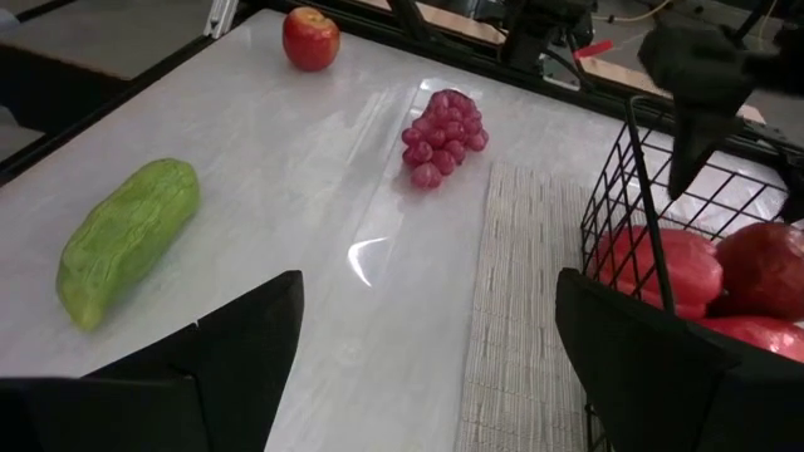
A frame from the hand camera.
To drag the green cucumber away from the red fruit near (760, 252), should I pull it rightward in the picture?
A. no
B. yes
A
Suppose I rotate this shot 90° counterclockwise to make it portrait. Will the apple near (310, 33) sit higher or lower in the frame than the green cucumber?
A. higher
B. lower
A
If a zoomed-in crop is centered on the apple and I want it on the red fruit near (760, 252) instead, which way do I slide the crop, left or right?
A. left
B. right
B
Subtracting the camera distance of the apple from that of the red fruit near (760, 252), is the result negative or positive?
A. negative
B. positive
A
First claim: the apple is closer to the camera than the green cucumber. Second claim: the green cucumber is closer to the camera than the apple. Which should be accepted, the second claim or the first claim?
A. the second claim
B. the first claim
A
